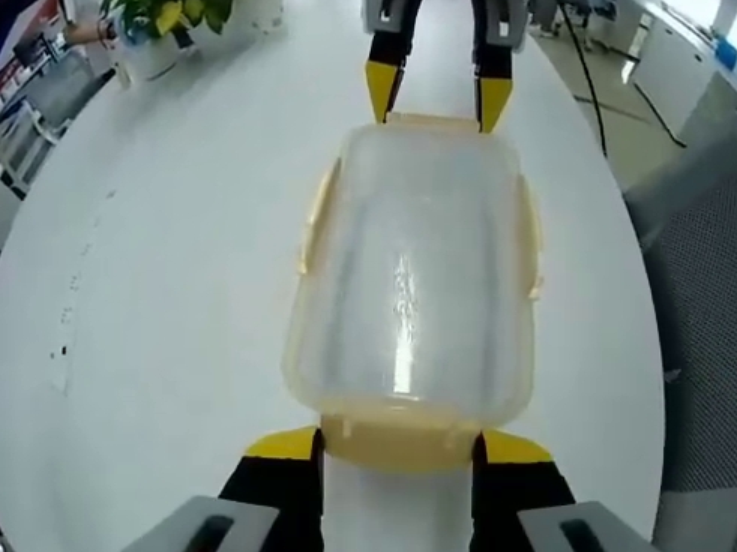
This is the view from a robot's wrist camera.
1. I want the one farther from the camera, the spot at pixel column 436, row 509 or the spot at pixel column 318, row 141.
spot at pixel column 318, row 141
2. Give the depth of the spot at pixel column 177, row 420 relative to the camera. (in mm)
193
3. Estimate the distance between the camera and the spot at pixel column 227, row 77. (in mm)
398
